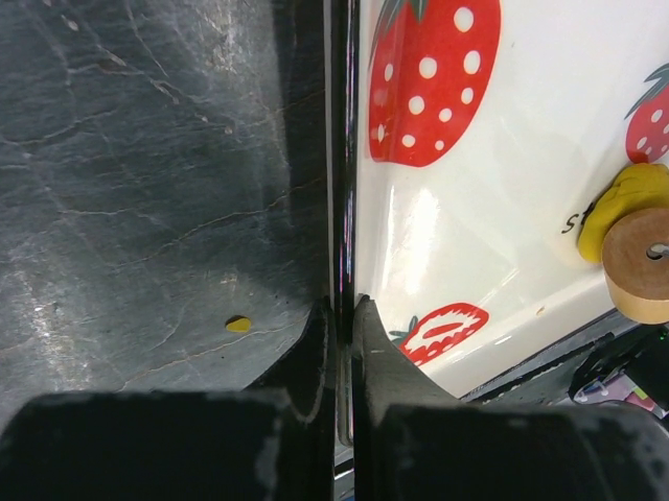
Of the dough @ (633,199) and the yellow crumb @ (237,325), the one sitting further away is the dough.
